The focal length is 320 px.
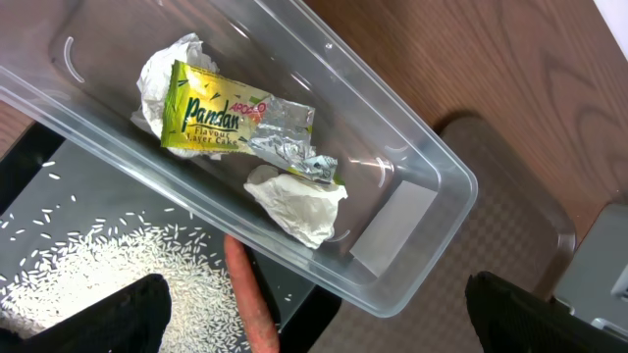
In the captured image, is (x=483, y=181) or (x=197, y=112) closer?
(x=197, y=112)

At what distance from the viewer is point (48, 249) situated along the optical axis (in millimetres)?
239

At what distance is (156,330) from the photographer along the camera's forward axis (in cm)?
8.9

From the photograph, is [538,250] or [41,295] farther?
[538,250]

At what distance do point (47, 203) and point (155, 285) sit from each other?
21.3 centimetres

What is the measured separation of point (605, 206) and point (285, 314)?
1.652ft

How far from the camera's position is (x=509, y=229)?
0.411 metres

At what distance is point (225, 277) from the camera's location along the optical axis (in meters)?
0.288

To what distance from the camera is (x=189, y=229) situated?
271mm

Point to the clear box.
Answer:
[412, 210]

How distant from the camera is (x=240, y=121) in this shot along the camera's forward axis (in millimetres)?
239

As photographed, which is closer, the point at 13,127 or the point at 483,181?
the point at 13,127

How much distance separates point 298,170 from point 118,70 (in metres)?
0.156

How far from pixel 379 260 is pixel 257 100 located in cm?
17.2

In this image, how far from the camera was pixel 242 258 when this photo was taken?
0.281 meters

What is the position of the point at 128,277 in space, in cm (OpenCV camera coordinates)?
(-15.6, 8.3, 26.1)

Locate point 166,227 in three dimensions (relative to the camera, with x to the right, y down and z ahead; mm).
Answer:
(-125, 42, 265)

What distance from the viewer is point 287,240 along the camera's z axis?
0.270m
